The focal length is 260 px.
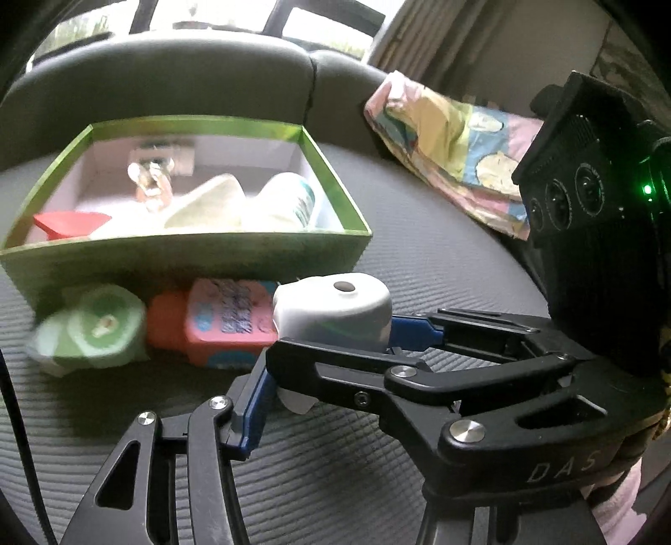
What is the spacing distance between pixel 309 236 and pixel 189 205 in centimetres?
8.2

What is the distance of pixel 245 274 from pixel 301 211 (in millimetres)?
72

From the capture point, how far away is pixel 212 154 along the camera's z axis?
0.862 ft

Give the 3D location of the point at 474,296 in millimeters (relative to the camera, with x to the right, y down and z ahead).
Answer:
(194, 14, 317)

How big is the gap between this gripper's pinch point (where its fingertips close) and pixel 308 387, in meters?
0.045

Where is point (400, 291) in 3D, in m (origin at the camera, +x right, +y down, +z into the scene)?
(0.068, 0.005, 0.256)

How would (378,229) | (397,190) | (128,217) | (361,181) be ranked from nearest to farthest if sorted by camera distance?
1. (128,217)
2. (378,229)
3. (361,181)
4. (397,190)

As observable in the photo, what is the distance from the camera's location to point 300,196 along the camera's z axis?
206 mm

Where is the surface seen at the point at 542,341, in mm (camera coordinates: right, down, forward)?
(90, 24, 82)

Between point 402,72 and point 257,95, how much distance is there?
0.812 m

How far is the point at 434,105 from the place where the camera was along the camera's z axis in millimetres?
545

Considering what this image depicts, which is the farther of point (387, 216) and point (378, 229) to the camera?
point (387, 216)

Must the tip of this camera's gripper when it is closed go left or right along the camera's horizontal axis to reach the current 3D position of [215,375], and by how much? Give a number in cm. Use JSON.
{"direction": "left", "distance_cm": 7.3}

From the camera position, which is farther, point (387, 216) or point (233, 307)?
point (387, 216)

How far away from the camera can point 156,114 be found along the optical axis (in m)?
0.305

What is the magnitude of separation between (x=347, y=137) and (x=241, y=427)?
0.576 meters

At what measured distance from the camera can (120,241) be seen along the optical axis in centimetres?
10.2

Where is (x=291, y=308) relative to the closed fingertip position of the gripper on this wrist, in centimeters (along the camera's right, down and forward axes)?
(-1.5, -2.7, -3.6)

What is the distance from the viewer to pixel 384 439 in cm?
15.2

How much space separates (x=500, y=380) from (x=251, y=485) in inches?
5.33

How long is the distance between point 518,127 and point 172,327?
2.965 ft

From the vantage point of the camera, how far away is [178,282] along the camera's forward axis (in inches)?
5.59

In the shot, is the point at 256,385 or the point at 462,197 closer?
the point at 256,385

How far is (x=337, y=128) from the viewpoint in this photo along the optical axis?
0.484 meters

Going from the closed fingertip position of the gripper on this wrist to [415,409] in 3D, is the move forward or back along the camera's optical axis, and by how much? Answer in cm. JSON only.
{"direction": "back", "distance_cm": 7.4}

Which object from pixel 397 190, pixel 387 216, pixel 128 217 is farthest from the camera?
pixel 397 190

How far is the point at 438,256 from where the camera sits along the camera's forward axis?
13.43 inches
